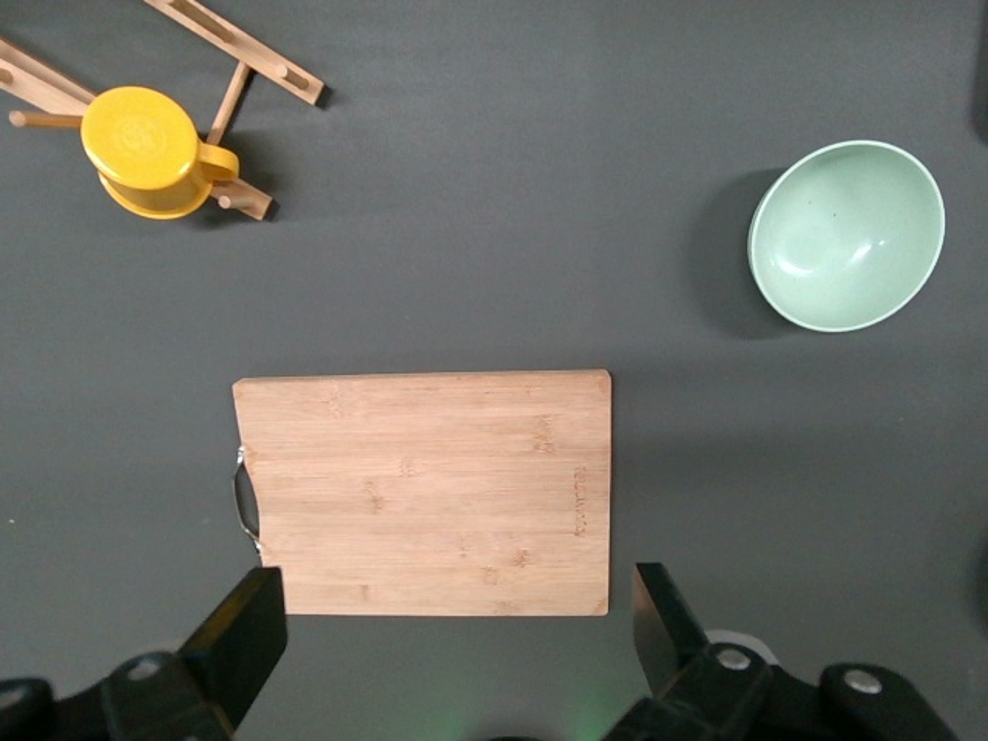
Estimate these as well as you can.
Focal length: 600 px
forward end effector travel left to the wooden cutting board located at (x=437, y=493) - 37.4cm
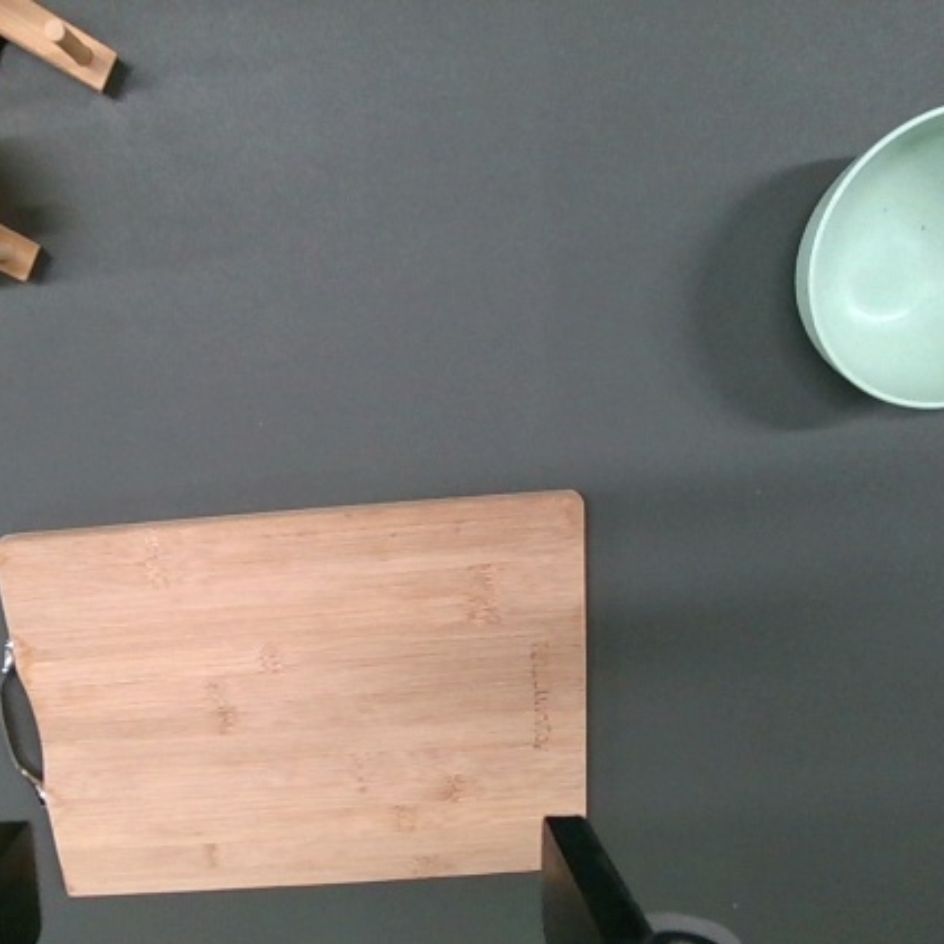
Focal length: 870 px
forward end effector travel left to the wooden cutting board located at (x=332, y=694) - 34.1cm
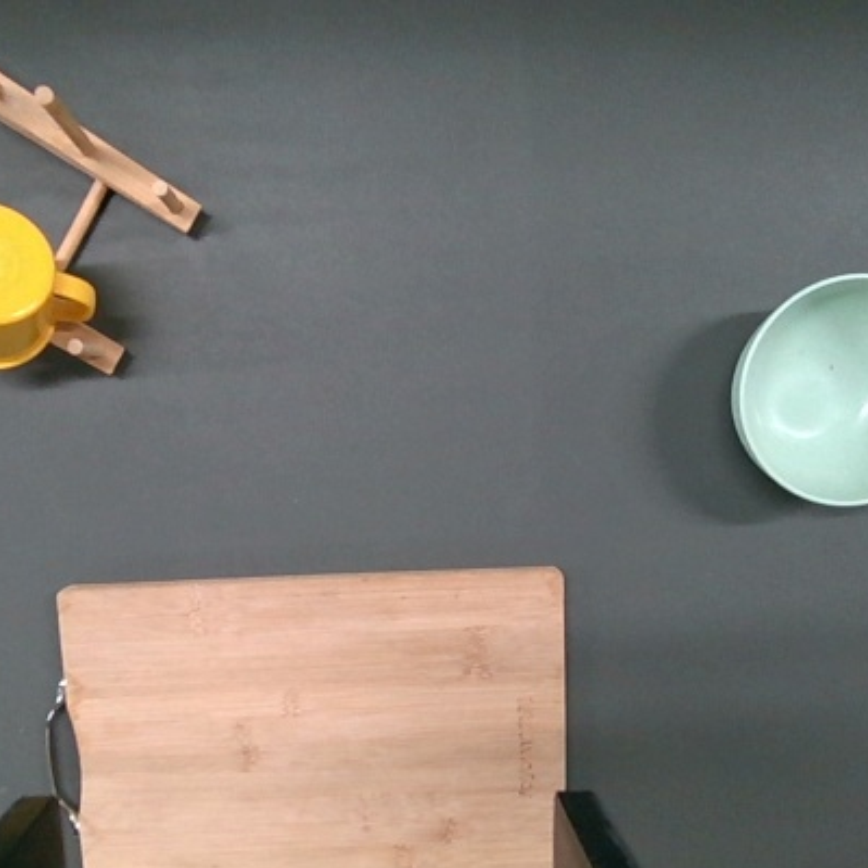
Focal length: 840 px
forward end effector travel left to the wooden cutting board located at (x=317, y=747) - 38.9cm
